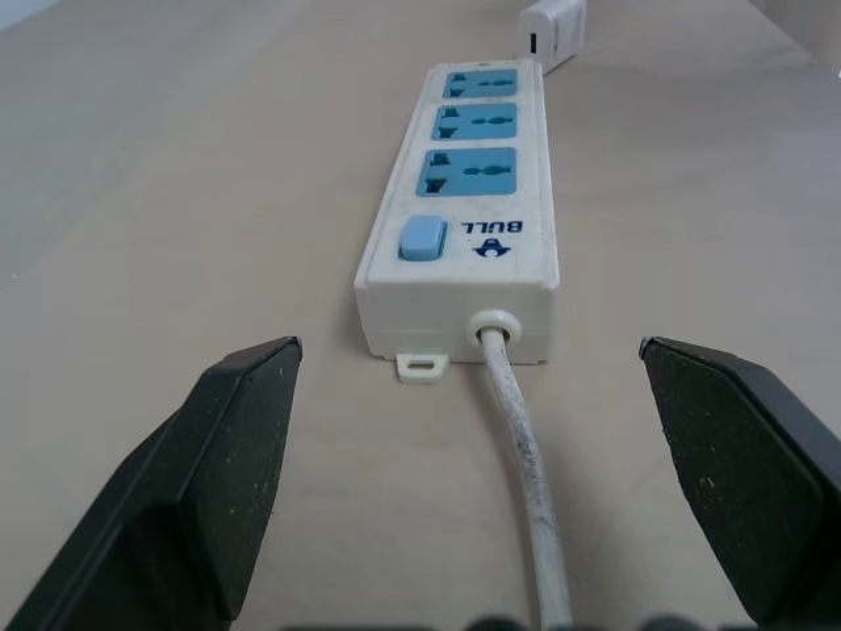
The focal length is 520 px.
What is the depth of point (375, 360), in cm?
16.3
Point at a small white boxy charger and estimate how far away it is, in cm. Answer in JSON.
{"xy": [549, 26], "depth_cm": 28.3}
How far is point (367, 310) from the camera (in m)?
0.148
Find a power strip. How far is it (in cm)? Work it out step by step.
Position in the image: (460, 259)
Edge pixels: (372, 229), (553, 213)
Apparent span = √((553 − 372)² + (229 − 213)²) = 182 px
Real span ≈ 5.4 cm
Distance from the camera = focal length × real span / apparent span = 520 × 5.4 / 182 = 15.4 cm
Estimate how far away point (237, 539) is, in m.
0.070
